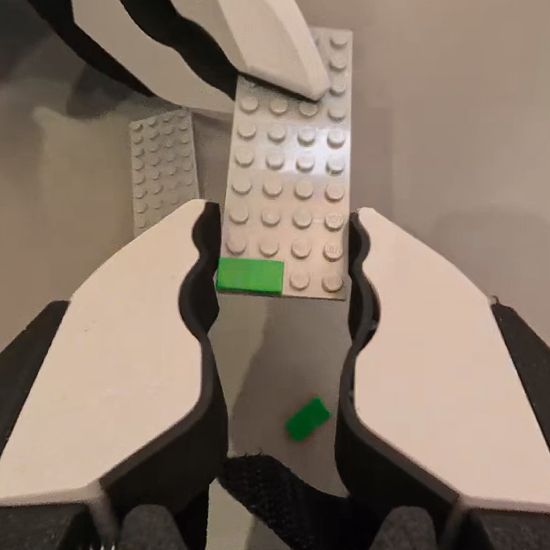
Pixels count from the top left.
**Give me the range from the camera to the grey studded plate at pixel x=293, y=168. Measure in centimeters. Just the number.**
13.2

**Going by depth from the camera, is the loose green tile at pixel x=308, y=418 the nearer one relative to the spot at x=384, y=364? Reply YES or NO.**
NO

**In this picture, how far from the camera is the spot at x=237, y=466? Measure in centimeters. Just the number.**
18.8

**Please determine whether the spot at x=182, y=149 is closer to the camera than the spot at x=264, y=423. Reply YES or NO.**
NO

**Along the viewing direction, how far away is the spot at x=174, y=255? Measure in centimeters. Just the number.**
10.5

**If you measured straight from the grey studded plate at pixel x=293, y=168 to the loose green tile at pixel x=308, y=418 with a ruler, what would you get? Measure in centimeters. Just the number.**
9.6

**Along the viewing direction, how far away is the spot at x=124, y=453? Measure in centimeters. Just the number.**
6.8

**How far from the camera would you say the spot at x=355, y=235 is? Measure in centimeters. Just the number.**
11.6

